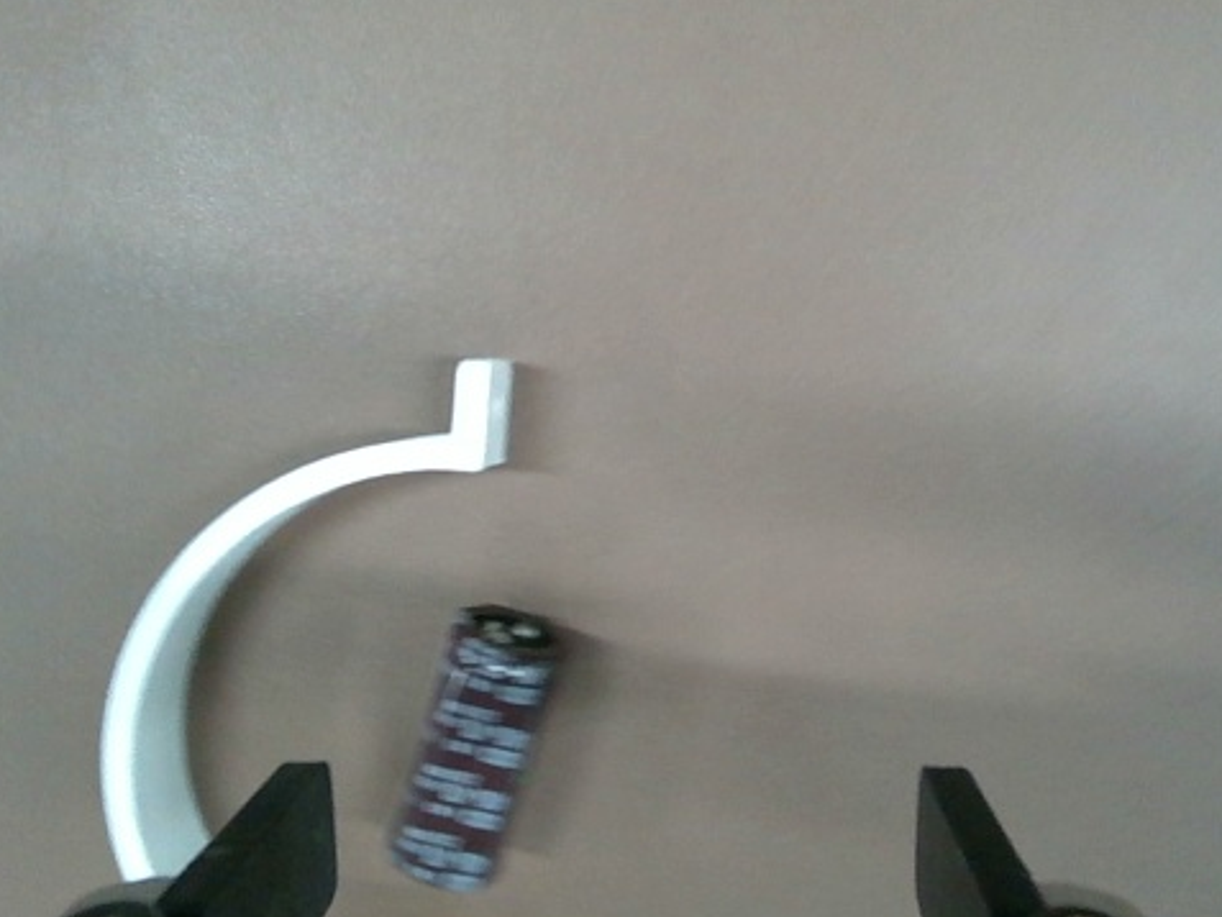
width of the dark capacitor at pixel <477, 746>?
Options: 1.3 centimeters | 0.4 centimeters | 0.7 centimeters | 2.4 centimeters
2.4 centimeters
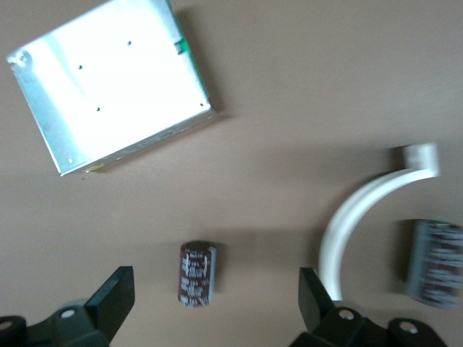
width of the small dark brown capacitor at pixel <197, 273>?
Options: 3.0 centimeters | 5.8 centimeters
3.0 centimeters
